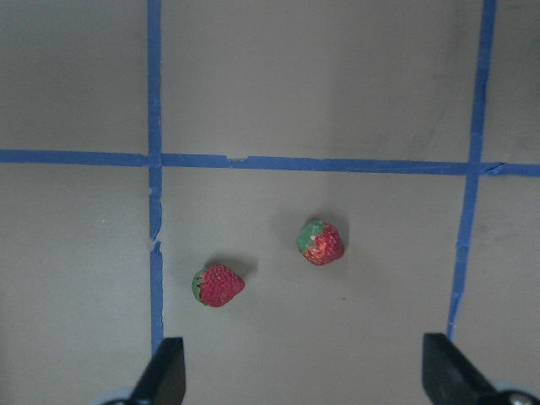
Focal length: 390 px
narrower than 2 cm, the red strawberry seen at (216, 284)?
nope
